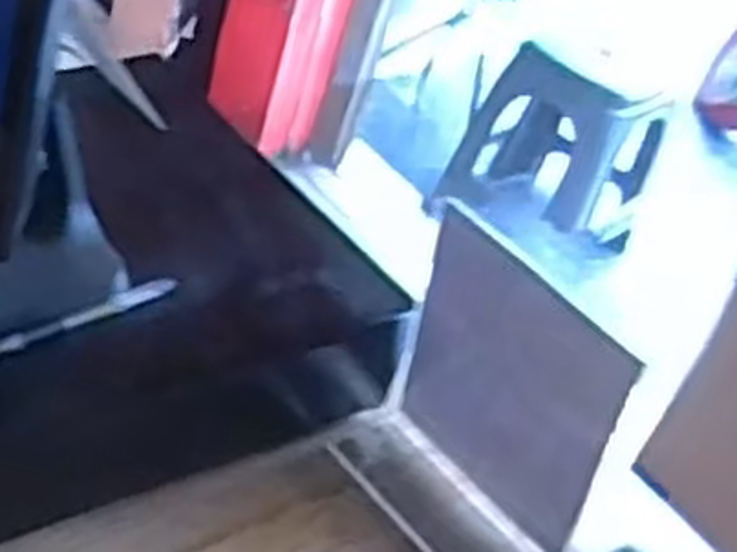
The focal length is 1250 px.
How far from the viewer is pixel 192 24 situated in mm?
2782

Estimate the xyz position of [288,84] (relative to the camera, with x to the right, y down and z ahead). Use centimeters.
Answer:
(-18.6, -41.9, 279.6)

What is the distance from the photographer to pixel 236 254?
2.736 ft

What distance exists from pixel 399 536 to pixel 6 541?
251 mm

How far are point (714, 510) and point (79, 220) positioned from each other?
38.2 centimetres

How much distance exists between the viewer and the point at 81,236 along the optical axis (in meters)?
0.750

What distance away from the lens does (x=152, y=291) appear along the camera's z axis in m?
0.758

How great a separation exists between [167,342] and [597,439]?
25.1 cm

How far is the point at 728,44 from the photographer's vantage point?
285.1 cm

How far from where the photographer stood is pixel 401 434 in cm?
87.8

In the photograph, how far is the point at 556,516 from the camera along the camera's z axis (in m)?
0.776

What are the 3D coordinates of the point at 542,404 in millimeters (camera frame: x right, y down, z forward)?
(94, 75, 756)

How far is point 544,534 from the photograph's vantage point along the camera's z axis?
78.5 centimetres

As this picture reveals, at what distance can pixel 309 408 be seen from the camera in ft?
2.812

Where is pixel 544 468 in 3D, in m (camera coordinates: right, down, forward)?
(0.098, 0.115, 0.779)
